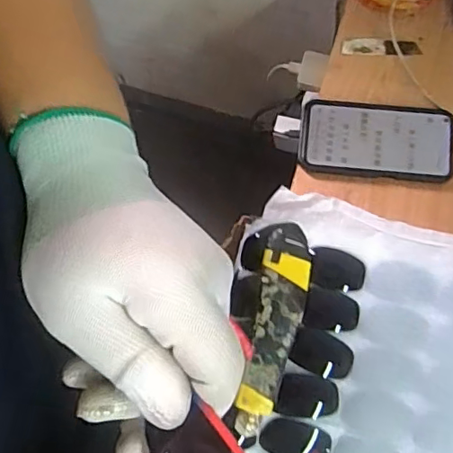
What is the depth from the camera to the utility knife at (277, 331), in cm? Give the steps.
Opposite edges: (294, 225), (254, 437)
True size parallel to the image plane ≈ 17.0 cm
Size in pixels = √((294 − 254)² + (437 − 225)²) = 216 px
Focal length ≈ 530 px
Distance = focal length × true size / size in pixels = 530 × 17.0 / 216 = 41.7 cm
